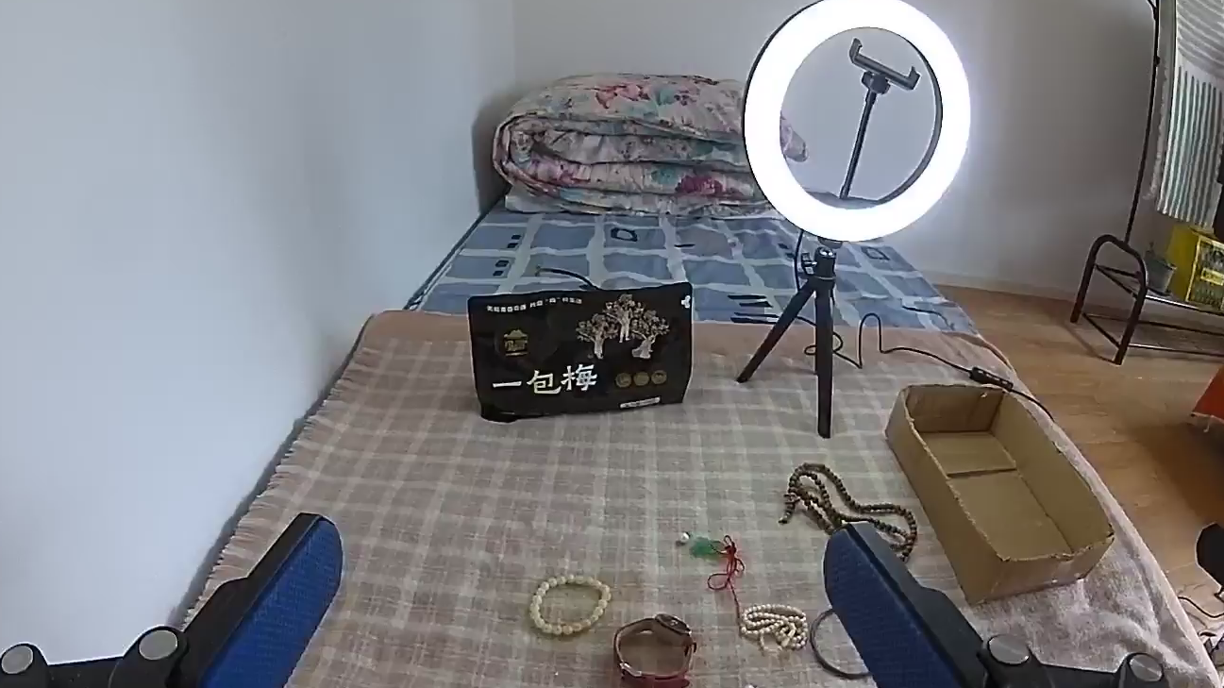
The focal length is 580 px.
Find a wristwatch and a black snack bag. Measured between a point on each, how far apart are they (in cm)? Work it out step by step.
Wristwatch: at (667, 641), depth ≈ 39.2 cm
Black snack bag: at (552, 351), depth ≈ 61.1 cm
Gap across the image ≈ 23.5 cm
Depth gap = 61.1 − 39.2 = 21.9 cm
Total distance = √(gap across the image² + depth gap²) = √(23.5² + 21.9²) = 32.1 cm
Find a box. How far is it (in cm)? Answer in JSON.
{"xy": [1018, 521], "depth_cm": 45.0}
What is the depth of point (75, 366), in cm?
29.3
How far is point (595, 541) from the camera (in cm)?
48.4
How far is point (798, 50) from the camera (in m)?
0.43
